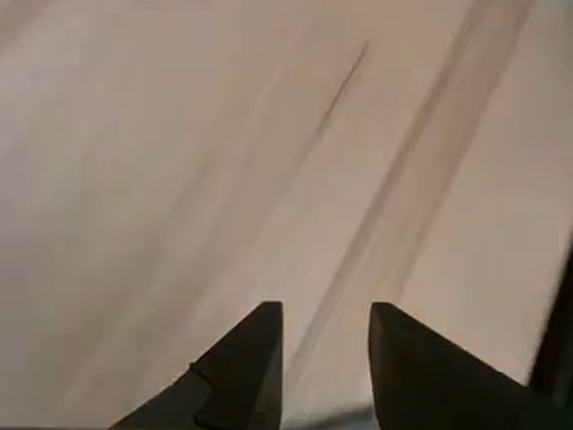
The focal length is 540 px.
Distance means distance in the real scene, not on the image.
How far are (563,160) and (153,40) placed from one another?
0.197m

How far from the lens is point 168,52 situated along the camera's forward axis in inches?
5.32

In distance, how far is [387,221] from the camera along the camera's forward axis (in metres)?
0.176

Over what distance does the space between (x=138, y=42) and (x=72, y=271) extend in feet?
0.188

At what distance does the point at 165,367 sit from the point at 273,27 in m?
0.098

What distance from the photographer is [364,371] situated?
16.3cm

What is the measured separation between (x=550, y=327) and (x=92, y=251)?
0.622ft

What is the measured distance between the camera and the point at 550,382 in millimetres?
213

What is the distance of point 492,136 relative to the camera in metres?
0.217

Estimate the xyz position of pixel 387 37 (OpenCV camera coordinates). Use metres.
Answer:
(0.034, -0.060, 0.185)

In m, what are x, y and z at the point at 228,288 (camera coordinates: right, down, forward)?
(-0.015, 0.019, 0.138)

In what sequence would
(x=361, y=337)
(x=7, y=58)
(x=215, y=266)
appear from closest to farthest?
1. (x=7, y=58)
2. (x=215, y=266)
3. (x=361, y=337)

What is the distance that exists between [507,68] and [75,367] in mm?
202

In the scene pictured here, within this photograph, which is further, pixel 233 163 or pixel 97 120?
pixel 233 163

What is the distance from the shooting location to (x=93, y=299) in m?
0.117

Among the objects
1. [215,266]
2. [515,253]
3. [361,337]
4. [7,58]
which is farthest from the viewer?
[515,253]

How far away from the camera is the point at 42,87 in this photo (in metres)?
0.116

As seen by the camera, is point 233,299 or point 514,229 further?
point 514,229

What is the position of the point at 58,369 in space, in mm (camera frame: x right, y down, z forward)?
(-48, 33, 111)

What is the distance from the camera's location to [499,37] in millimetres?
227

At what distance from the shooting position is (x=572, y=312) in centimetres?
22.4

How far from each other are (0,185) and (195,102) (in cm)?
5.1

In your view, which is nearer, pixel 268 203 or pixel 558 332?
pixel 268 203
